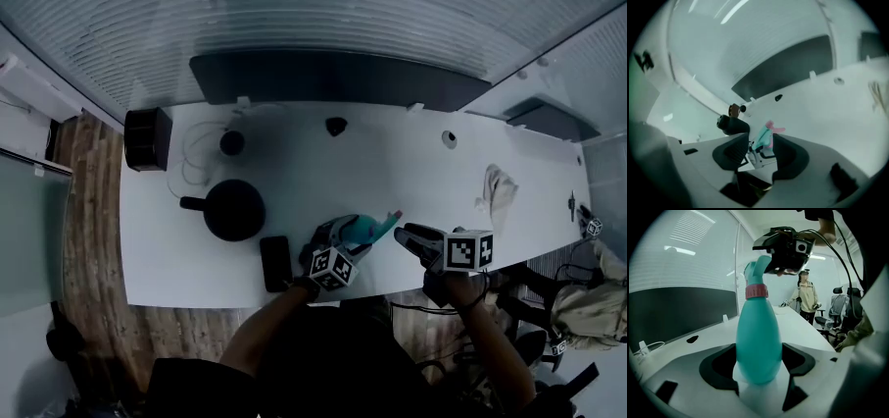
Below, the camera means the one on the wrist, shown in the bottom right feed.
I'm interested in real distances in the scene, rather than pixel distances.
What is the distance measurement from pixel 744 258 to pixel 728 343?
102.3cm

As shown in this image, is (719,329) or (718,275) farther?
(718,275)

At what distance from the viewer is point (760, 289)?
68mm

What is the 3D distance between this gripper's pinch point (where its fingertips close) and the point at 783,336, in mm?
138

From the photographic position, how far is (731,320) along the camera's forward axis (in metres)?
0.475

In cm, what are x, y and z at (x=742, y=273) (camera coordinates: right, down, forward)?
(-21.0, -50.5, 67.1)

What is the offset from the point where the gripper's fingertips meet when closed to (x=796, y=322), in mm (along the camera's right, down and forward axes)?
(222, -3, 233)

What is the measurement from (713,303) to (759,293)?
0.418m

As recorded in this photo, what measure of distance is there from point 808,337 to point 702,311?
52.5 cm

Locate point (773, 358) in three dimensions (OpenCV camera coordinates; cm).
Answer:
(1.6, 4.9, 5.9)

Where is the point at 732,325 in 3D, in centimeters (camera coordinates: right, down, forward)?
(-16.9, 7.2, 36.9)

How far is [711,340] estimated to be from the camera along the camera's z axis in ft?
0.647

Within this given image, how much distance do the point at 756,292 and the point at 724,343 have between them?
0.210 m

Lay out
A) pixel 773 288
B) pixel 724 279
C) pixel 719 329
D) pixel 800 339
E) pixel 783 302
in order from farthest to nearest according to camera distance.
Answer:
1. pixel 773 288
2. pixel 783 302
3. pixel 724 279
4. pixel 719 329
5. pixel 800 339

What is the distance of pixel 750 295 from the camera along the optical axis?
6.9 cm

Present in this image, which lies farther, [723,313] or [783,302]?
[783,302]

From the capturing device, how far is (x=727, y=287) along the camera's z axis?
47.8 cm

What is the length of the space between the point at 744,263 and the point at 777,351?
0.989m

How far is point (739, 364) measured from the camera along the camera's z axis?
0.064m

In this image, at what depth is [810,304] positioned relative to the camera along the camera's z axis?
1073 mm

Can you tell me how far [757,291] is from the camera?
0.221ft

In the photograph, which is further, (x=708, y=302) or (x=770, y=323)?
(x=708, y=302)

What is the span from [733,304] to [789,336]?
0.513 meters

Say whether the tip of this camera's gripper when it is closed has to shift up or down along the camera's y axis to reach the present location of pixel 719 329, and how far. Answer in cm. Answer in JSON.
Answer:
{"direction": "down", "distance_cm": 3.4}

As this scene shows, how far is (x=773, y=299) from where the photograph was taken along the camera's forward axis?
171.5 centimetres

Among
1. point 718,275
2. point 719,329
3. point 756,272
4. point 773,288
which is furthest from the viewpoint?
point 773,288

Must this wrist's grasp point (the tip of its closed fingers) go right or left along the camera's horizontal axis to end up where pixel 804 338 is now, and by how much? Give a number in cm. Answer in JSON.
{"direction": "right", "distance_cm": 15.1}
